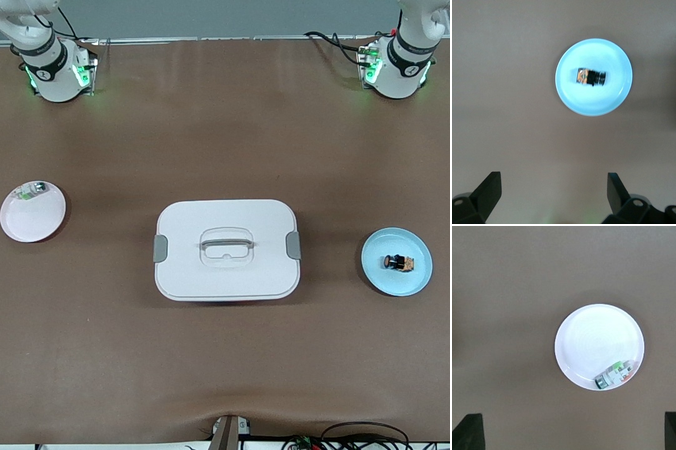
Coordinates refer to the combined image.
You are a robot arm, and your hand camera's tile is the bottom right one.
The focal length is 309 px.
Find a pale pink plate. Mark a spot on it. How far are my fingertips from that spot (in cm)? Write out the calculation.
Where the fingertips would meet: at (574, 418), depth ≈ 16.4 cm
Pale pink plate: at (589, 338), depth ≈ 64.3 cm
Ahead = object depth − fingertip depth = 64.3 − 16.4 = 47.9 cm
Right of the fingertips ≈ -0.1 cm
Down from the fingertips ≈ 0.6 cm
Total distance = √(ahead² + right² + down²) = √(47.9² + (-0.1)² + 0.6²) = 47.9 cm
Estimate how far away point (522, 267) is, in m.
0.628
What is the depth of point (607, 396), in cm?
66.7
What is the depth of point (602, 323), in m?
0.636
